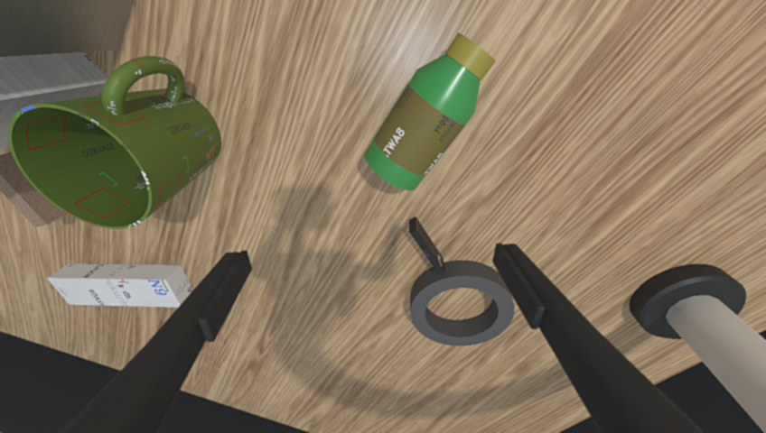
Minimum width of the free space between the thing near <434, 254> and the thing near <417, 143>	4 centimetres
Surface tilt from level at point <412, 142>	7°
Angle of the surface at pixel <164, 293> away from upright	90°
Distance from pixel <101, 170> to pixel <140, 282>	16 centimetres
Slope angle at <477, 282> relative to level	0°
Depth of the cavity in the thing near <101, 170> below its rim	9 centimetres
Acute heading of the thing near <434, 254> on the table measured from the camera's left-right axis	58°
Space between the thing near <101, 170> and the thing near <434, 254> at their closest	18 centimetres
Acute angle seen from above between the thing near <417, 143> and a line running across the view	58°
